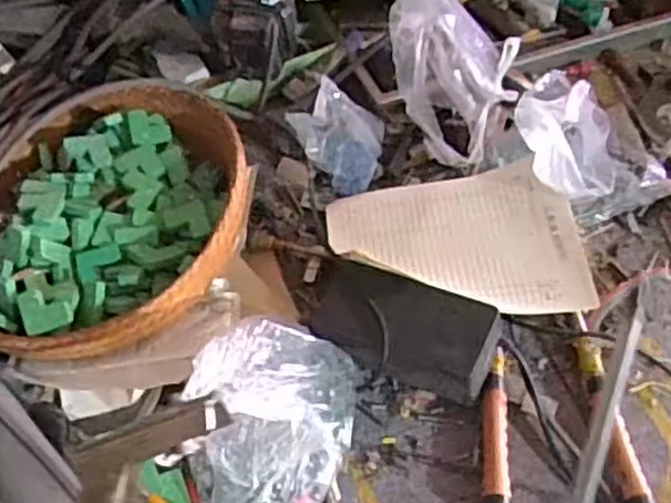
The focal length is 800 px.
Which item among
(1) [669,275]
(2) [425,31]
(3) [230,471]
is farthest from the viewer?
(2) [425,31]

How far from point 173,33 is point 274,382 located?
48.0 cm

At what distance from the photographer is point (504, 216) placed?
854 mm

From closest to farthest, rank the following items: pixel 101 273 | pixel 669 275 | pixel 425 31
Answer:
pixel 101 273 → pixel 669 275 → pixel 425 31

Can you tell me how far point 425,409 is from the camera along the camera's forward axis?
0.760 meters

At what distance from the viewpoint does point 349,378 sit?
0.752 metres

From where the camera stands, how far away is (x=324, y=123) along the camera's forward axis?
0.891 metres

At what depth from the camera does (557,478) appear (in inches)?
28.07

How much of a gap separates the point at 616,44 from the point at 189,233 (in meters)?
0.634

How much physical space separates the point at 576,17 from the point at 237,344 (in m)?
0.722

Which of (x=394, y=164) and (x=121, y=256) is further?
(x=394, y=164)

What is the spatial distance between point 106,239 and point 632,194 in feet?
1.885

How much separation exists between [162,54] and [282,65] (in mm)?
143

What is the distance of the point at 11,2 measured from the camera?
1.004m

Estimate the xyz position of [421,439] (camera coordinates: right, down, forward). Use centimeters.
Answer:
(8.0, 17.5, 74.2)

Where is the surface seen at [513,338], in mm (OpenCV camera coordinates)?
(176, 86, 788)

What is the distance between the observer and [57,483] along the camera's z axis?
2.205 feet

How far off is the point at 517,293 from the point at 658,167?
27.1cm

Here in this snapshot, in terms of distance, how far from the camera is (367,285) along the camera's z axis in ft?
2.476

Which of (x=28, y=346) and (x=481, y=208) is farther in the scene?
(x=481, y=208)

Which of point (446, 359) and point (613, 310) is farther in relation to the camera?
point (613, 310)

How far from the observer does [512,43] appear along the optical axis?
847 mm

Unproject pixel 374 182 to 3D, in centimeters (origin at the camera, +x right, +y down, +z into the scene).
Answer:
(4.5, -8.0, 92.5)
